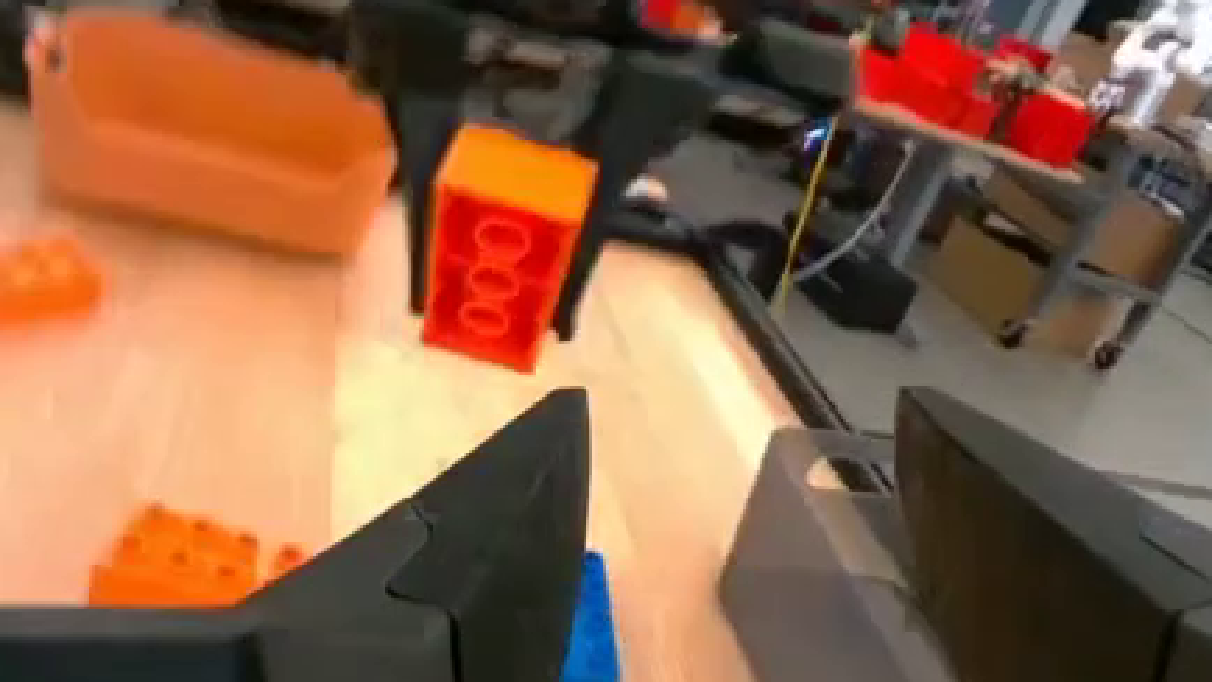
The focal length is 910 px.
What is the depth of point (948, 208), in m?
3.85
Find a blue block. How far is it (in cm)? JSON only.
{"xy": [596, 669], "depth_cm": 32.9}
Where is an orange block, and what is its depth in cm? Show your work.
Position in the image: (515, 183)
Edges: (433, 227), (564, 267)
Apparent size = √((564 − 433)² + (267 − 227)²) = 137 px
Actual size ≈ 3.0 cm
Depth = focal length × actual size ÷ apparent size = 910 × 3.0 ÷ 137 = 19.9 cm
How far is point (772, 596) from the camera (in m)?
0.38
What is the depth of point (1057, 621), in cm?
7.1
